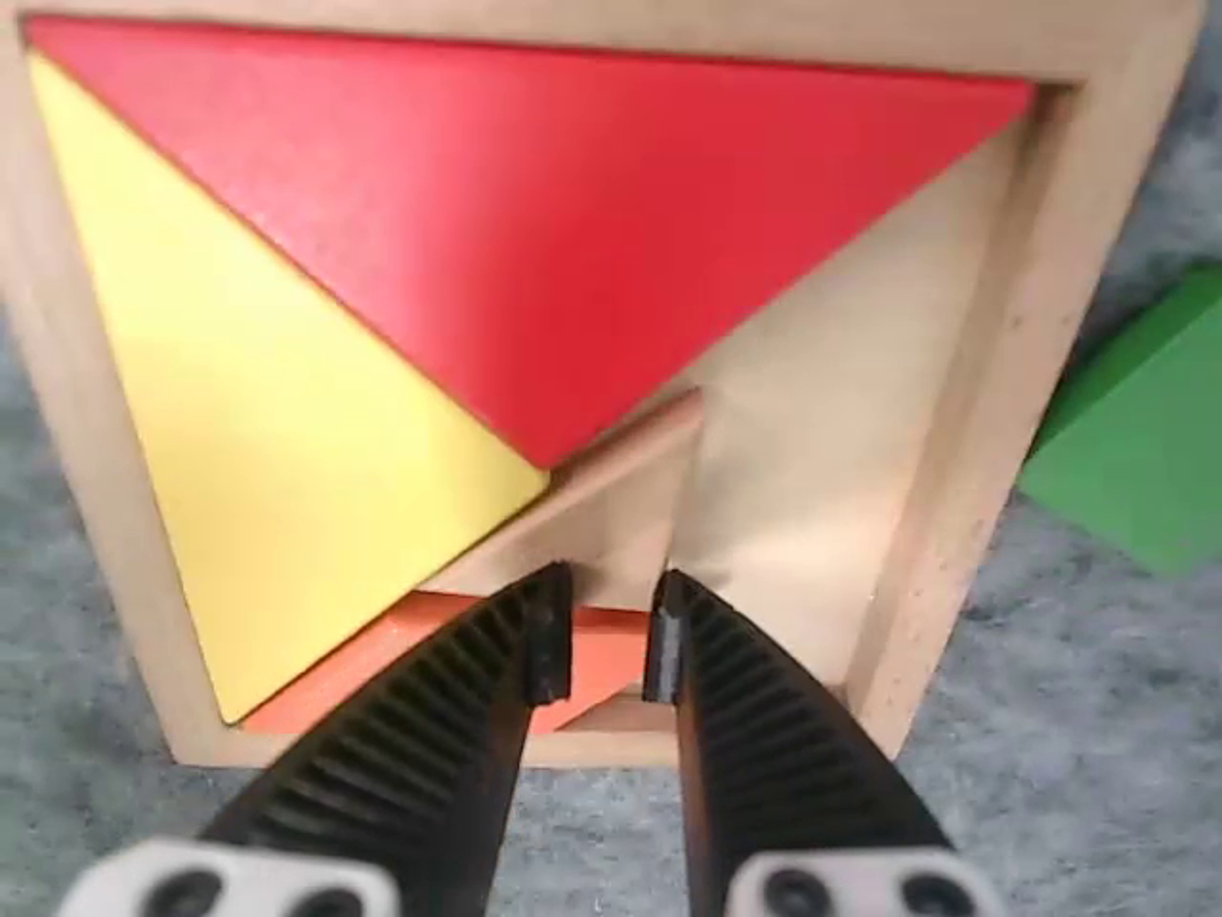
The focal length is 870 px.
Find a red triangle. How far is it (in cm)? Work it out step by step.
Pixel: (548, 224)
Edges: (502, 435), (528, 50)
Size in pixels = √((528 - 502)² + (435 - 50)²) = 386 px
Actual size ≈ 4.4 cm
Depth = focal length · actual size / size in pixels = 870 · 4.4 / 386 = 9.9 cm
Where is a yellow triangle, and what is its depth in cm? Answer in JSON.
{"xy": [319, 478], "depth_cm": 11.3}
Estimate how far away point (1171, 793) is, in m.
0.181
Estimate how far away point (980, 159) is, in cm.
9.8
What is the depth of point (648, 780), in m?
0.172
